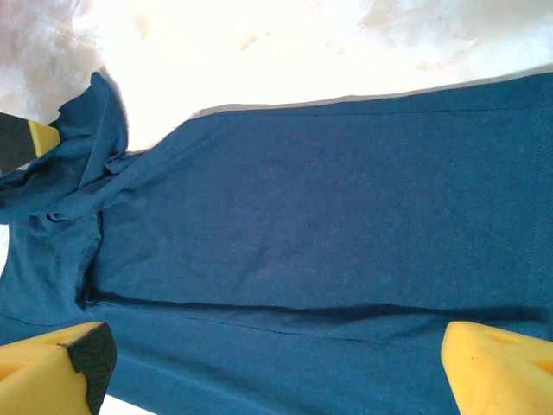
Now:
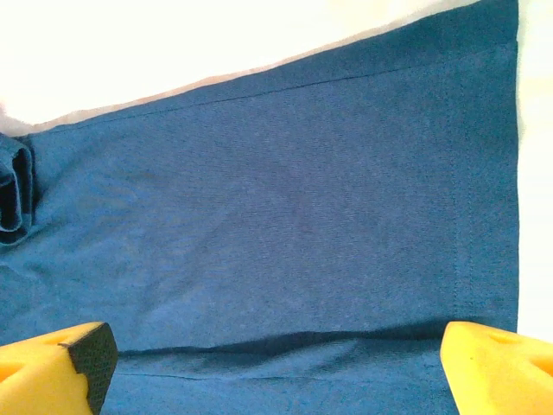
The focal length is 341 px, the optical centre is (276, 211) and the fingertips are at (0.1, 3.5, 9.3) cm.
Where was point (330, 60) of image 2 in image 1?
[450, 96]
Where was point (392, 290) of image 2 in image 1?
[472, 277]
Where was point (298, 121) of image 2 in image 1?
[416, 136]
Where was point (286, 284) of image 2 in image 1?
[381, 262]
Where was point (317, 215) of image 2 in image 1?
[418, 210]
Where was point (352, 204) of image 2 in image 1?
[449, 204]
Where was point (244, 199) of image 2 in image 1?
[359, 190]
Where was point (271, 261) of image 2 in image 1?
[371, 242]
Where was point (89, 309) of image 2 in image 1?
[199, 264]
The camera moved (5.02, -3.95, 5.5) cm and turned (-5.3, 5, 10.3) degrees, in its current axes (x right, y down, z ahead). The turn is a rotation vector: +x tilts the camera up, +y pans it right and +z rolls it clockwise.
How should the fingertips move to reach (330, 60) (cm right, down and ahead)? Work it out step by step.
Same point in image 1: (450, 96)
Lens distortion: small
With the camera's turn undone = (450, 96) rotated by (5.3, -5, -10.3) degrees = (394, 38)
Parallax in x = 394 - 330 = 64 px
Pixels from centre = 394 - 276 = 118 px
Depth = (focal length * move right - pixels from centre * move ahead) / parallax = (341 * 5.02 - 118 * 5.5) / 64 = (1711.82 - 649) / 64 = 1062.82 / 64 = 16.6 cm
Right of the camera = (x - centre x) * depth / focal length = (330 - 276) * 16.6 / 341 = 2.6 cm
Down from the camera = (y - centre y) * depth / focal length = (60 - 211) * 16.6 / 341 = -7.4 cm
Offset = (right, down, depth) - fingertips = (2.6, -7.4, 16.6) - (0.1, 3.5, 9.3) = (2.5, -10.9, 7.3) cm
Between the fingers? no
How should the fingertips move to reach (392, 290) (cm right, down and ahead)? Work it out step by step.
Same point in image 1: (472, 277)
Lens distortion: small
With the camera's turn undone = (472, 277) rotated by (5.3, -5, -10.3) degrees = (438, 211)
Parallax in y = 211 - 290 = -79 px
Pixels from centre = 211 - 211 = 0 px
Depth = (focal length * move down - pixels from centre * move ahead) / parallax = (341 * (-3.95) - 0 * 5.5) / (-79) = (-1346.95 - 0) / (-79) = -1346.95 / (-79) = 17.1 cm
Right of the camera = (x - centre x) * depth / focal length = (392 - 276) * 17.1 / 341 = 5.8 cm
Down from the camera = (y - centre y) * depth / focal length = (290 - 211) * 17.1 / 341 = 4.0 cm
Offset = (right, down, depth) - fingertips = (5.8, 4.0, 17.1) - (0.1, 3.5, 9.3) = (5.7, 0.5, 7.8) cm
Between the fingers? no
